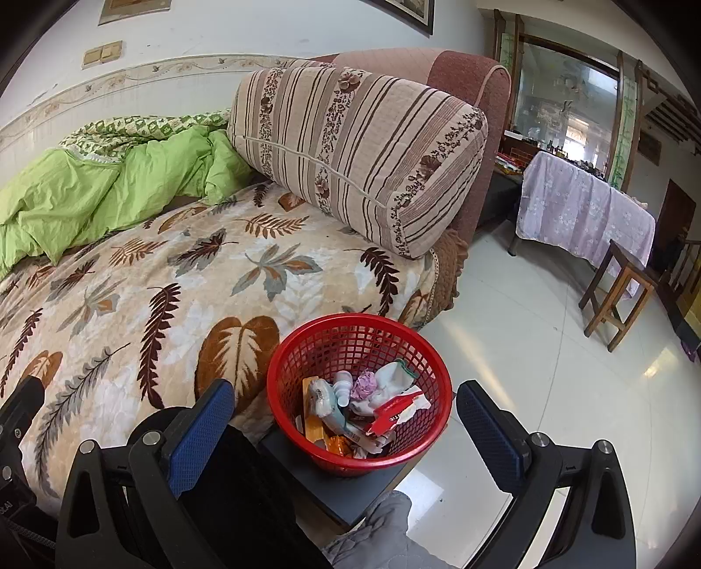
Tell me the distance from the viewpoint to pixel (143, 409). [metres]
It's about 0.229 metres away.
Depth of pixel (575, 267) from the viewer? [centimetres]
I'd estimate 161.2 centimetres.
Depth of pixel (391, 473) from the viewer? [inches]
I'd estimate 14.0 inches.
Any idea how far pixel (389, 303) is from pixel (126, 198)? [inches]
Straight line: 31.0 inches.
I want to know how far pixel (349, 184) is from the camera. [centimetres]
Its depth is about 49.6 centimetres.
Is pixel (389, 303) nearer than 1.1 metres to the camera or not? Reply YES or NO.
YES
